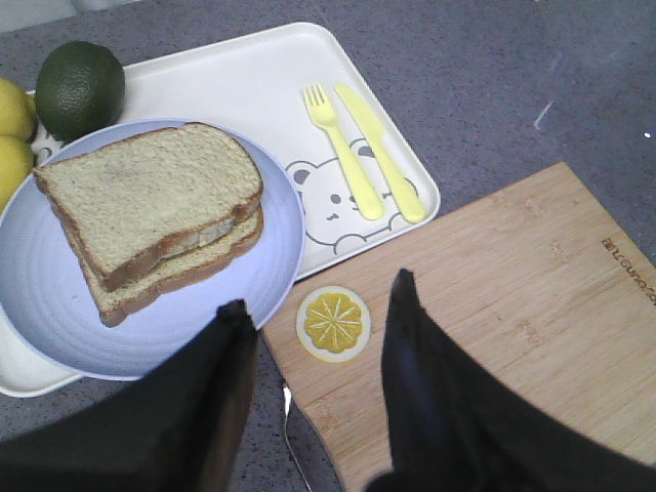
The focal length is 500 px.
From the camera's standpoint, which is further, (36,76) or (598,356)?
(36,76)

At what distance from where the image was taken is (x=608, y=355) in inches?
15.61

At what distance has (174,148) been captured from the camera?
1.274 feet

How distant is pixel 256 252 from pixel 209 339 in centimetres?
31.8

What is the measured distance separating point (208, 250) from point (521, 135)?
0.339 meters

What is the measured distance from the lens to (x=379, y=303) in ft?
1.289

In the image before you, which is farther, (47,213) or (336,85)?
(336,85)

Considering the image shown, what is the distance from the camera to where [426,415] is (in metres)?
0.090

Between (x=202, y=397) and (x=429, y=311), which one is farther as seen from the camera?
(x=429, y=311)

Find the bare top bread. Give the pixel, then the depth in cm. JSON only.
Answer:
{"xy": [149, 196], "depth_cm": 35.4}

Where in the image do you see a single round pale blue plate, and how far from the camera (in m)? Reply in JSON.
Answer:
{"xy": [41, 309], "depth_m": 0.356}

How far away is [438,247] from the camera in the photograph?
0.423 m

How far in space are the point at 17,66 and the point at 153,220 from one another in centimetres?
26.7

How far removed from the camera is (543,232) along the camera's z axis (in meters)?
0.444

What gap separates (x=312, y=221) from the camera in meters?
0.436

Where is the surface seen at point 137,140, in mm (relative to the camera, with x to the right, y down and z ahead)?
(-146, -63, 387)

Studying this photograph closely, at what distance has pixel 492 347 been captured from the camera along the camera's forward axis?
38.8 cm

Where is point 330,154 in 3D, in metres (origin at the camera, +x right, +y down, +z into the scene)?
(0.002, -0.065, 0.473)

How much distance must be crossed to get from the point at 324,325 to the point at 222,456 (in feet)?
0.943
